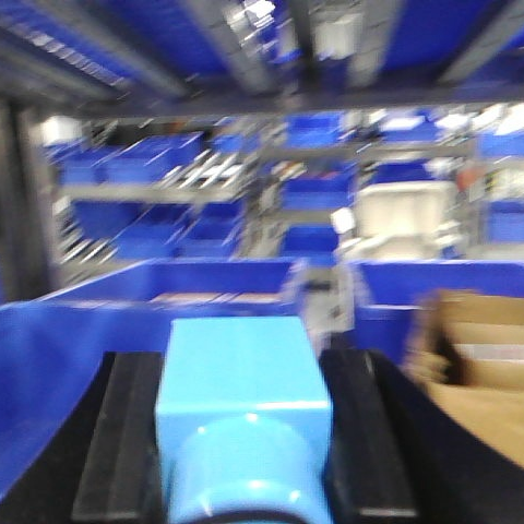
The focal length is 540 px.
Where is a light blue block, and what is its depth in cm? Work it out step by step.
Location: (241, 393)
Opposite edges: (156, 420), (330, 420)
Span in pixels = 330 - 156 = 174 px
Physical span: about 2.8 cm
Distance from the camera = focal length * physical span / span in pixels = 540 * 2.8 / 174 = 8.7 cm
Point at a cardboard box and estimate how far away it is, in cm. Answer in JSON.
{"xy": [500, 370], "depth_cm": 35.1}
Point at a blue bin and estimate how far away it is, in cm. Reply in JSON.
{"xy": [11, 381], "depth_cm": 67.3}
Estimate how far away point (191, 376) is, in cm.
9.8
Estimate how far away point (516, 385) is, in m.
0.34
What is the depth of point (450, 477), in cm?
7.5
